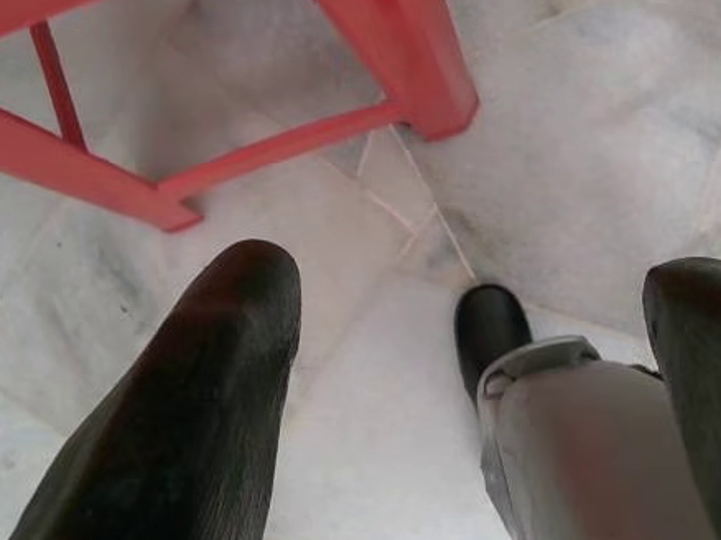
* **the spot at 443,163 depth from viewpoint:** 0.629 metres
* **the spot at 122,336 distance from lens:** 0.682 metres
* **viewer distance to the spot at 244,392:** 0.073 metres
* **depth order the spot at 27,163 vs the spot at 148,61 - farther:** the spot at 148,61
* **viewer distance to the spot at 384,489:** 0.644 metres
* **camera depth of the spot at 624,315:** 0.611 metres
